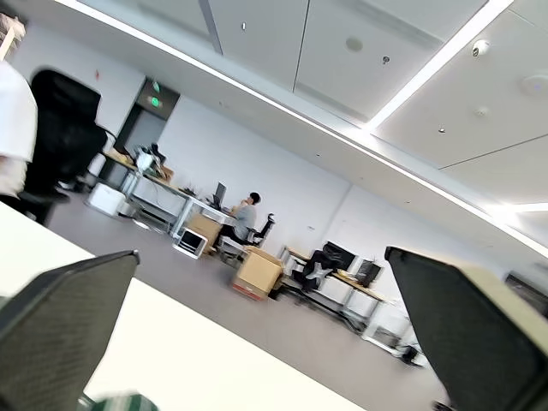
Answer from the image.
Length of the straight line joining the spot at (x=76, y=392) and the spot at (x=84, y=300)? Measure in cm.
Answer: Roughly 2.4 centimeters.
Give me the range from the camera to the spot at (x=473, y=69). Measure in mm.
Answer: It's about 2167 millimeters away.
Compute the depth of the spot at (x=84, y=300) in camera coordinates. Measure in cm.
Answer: Close to 6.2 centimeters.
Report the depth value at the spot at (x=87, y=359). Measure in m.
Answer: Roughly 0.065 meters from the viewpoint.
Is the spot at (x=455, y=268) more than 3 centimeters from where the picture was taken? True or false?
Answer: True.
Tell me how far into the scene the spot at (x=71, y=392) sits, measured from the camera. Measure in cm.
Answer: 6.1 centimeters or so.
